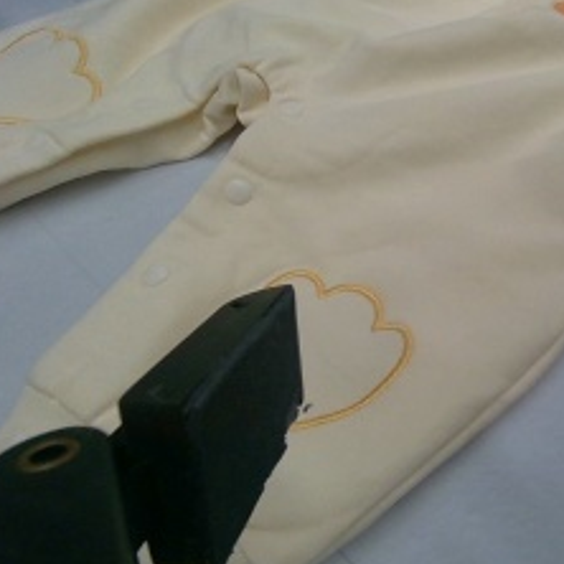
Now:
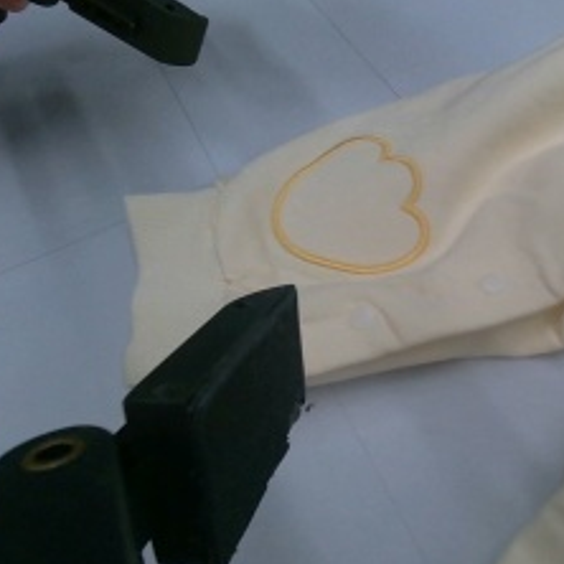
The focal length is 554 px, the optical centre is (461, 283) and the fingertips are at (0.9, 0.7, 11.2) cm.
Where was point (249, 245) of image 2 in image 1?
out of view
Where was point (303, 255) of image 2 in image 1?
out of view
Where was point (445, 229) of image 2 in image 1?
[115, 82]
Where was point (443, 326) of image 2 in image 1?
[99, 133]
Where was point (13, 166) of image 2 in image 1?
out of view
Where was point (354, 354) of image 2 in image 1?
[27, 164]
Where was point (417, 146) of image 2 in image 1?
[84, 27]
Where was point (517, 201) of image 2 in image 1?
[170, 51]
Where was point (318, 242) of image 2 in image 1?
[2, 108]
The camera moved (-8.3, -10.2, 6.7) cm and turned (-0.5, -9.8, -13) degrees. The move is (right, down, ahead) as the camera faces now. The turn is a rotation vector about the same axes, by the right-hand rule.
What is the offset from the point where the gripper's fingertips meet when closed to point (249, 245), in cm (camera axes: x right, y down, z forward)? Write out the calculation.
Same point in image 1: out of view, so can't triangulate
Depth ≈ 19.8 cm
Right of the camera = (x − centre x) × depth / focal length = (249 − 461) × 19.8 / 554 = -7.6 cm
Down from the camera = (y − centre y) × depth / focal length = (245 − 283) × 19.8 / 554 = -1.4 cm
Offset = (right, down, depth) − fingertips = (-7.6, -1.4, 19.8) − (0.9, 0.7, 11.2) = (-8.5, -2.1, 8.6) cm
Would closing now pinch that exact spot? no
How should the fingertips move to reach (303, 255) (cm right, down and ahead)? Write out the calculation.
Same point in image 1: out of view, so can't triangulate
Depth ≈ 19.7 cm
Right of the camera = (x − centre x) × depth / focal length = (303 − 461) × 19.7 / 554 = -5.6 cm
Down from the camera = (y − centre y) × depth / focal length = (255 − 283) × 19.7 / 554 = -1.0 cm
Offset = (right, down, depth) − fingertips = (-5.6, -1.0, 19.7) − (0.9, 0.7, 11.2) = (-6.5, -1.7, 8.5) cm
Would closing now pinch that exact spot? no
